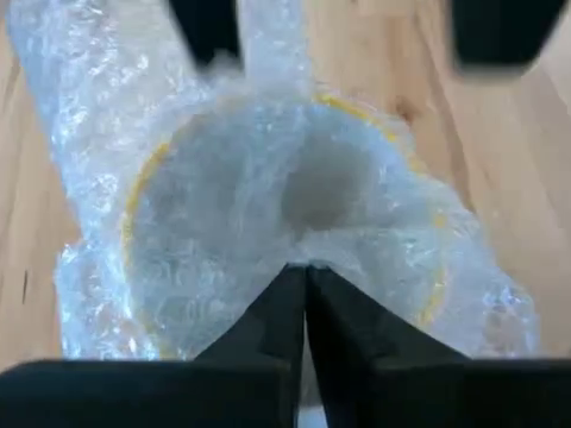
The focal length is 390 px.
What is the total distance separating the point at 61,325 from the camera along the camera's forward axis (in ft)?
0.563

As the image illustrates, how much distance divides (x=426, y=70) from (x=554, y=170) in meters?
0.095

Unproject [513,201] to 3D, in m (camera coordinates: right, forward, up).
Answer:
(0.127, 0.217, 0.007)

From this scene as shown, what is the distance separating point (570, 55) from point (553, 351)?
0.193 m

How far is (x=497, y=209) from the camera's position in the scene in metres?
0.215

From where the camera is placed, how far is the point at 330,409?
0.272ft

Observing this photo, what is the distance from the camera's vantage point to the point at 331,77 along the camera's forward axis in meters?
0.234

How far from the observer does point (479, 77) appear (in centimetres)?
24.5

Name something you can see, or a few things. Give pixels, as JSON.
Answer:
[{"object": "yellow mug", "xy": [286, 214]}]

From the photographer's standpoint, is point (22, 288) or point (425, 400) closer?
point (425, 400)

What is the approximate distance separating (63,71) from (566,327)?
0.304m

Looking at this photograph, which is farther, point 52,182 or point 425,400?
point 52,182

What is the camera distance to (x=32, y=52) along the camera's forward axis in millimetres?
220

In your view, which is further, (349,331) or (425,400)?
(349,331)

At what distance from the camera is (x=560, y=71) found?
252mm

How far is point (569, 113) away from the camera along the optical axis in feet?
0.793

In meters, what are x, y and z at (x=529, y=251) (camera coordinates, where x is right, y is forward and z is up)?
(0.130, 0.208, -0.020)

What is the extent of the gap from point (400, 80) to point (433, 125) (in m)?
0.035
